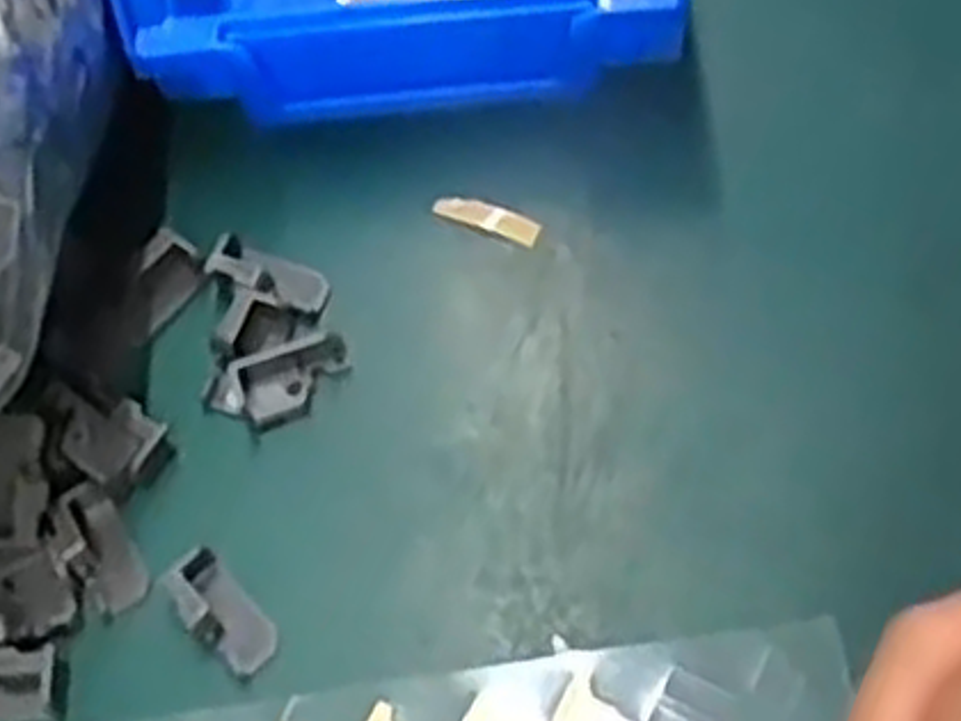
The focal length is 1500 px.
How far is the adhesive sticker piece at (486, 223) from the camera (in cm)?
29.4
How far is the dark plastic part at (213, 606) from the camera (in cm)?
25.4
